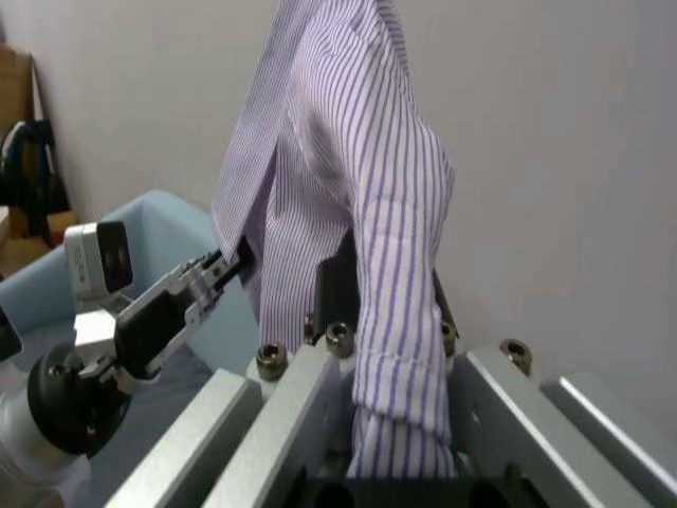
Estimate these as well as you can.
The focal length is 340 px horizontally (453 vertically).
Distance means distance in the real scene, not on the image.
[INFO] d(the spot at <507, 107>, the spot at <621, 120>): 0.140 metres.
[INFO] the spot at <589, 173> to the spot at <518, 96> straight line: 0.125 metres.
[INFO] the spot at <668, 253> ↔ the spot at <516, 312> distance: 0.196 metres.
[INFO] the spot at <516, 312> depth estimate: 0.566 metres.
